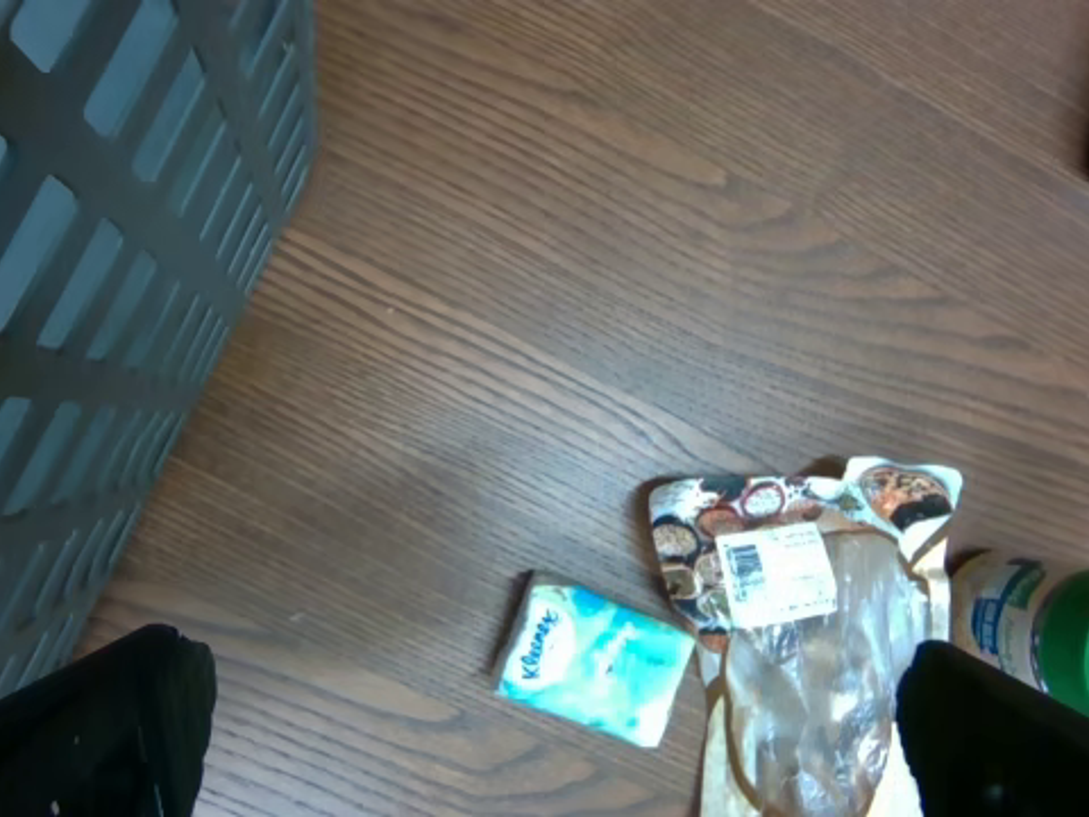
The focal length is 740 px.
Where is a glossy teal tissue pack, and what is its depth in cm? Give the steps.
Location: (593, 659)
Opposite edges: (513, 631), (675, 690)
Size in pixels = √((675 − 513)² + (690 − 631)²) = 172 px
Real size ≈ 7.5 cm
Distance from the camera = focal length × real size ÷ size in pixels = 740 × 7.5 ÷ 172 = 32.3 cm
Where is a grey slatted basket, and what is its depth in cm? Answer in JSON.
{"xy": [69, 139], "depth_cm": 12.5}
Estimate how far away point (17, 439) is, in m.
0.16
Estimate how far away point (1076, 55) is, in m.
0.41
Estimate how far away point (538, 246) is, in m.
0.35
